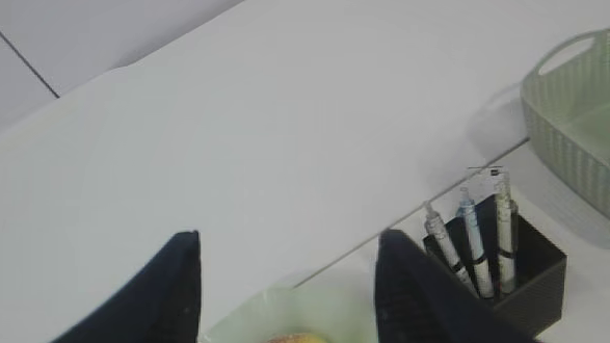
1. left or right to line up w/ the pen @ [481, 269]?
Right.
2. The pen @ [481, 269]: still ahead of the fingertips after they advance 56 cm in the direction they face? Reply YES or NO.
NO.
